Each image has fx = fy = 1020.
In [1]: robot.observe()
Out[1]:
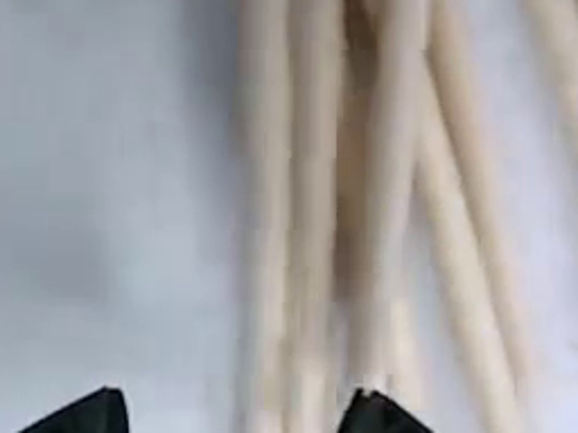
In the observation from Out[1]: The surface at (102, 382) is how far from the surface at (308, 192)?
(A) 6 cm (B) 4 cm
B
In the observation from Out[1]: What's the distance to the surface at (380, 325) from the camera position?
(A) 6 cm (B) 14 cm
B
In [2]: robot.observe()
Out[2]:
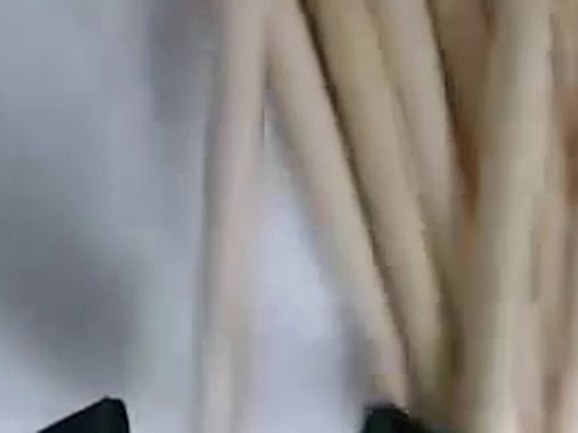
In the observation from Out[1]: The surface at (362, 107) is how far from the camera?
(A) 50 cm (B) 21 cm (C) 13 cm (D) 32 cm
C
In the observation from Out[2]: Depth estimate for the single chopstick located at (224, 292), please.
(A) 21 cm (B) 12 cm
B
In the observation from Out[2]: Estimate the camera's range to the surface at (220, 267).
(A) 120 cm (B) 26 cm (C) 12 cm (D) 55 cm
C
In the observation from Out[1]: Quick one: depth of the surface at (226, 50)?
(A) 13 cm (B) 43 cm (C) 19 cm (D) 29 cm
A
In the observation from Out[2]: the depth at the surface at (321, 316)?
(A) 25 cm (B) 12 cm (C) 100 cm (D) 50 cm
B
